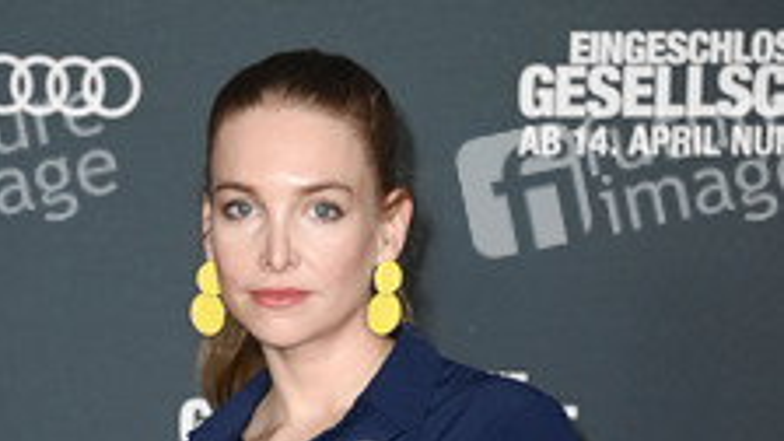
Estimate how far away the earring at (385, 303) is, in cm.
407.0
